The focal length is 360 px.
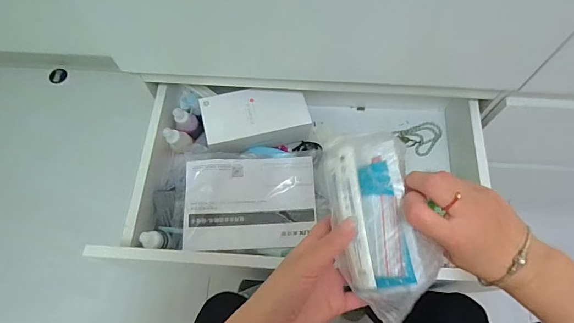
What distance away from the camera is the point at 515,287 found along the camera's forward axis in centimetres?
31.0

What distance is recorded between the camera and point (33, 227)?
1249mm

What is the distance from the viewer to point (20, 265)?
1.179 meters

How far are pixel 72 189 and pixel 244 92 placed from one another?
1.082 metres

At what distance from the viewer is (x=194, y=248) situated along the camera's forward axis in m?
0.567

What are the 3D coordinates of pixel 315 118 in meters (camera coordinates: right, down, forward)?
(0.058, -0.085, 0.725)

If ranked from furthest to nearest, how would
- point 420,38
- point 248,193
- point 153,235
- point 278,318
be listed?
1. point 420,38
2. point 248,193
3. point 153,235
4. point 278,318

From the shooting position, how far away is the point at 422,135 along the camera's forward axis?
696mm

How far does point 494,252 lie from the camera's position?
30.6 centimetres

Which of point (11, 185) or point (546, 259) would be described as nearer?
point (546, 259)

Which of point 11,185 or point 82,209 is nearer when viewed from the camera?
point 11,185

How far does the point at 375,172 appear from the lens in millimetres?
341

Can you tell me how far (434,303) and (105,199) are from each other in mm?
1347

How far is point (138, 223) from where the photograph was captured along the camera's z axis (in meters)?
0.551

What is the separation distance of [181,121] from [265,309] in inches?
16.91

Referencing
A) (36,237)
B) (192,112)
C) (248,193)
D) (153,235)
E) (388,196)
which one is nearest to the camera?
(388,196)

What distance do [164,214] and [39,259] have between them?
0.886 meters

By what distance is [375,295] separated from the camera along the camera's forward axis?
1.061 feet

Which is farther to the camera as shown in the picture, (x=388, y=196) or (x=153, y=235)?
(x=153, y=235)

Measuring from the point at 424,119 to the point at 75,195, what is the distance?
1.292 metres

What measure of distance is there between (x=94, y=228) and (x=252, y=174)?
1102 mm

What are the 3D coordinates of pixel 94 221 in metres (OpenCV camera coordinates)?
(-0.757, 0.236, 1.427)

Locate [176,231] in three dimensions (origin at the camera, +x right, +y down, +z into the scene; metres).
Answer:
(-0.173, 0.110, 0.571)
